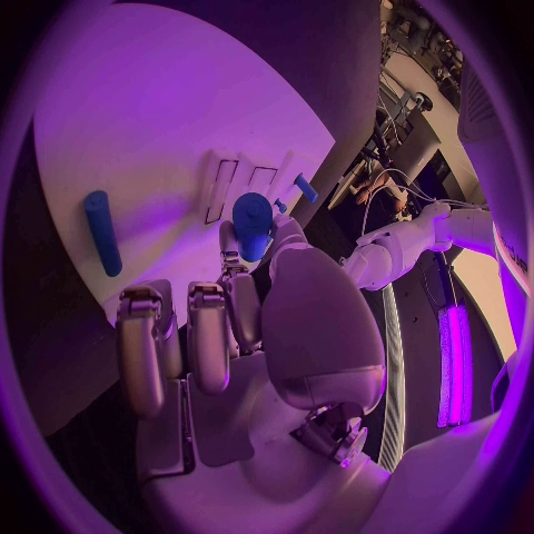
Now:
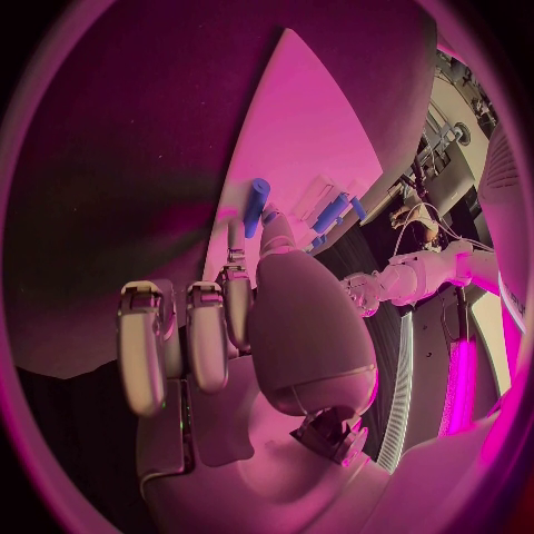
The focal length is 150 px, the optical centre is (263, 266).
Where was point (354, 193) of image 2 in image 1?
[296, 169]
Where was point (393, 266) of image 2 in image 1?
[361, 248]
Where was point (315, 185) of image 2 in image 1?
[209, 168]
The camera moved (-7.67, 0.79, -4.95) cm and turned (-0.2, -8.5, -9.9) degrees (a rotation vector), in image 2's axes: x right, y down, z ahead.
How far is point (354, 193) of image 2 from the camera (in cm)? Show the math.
In image 1: (296, 169)
Lens distortion: too large to triangulate
Depth by eye ≈ 24.9 cm
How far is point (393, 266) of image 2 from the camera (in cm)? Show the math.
In image 1: (361, 248)
Lens distortion: too large to triangulate
Depth by eye ≈ 30.4 cm
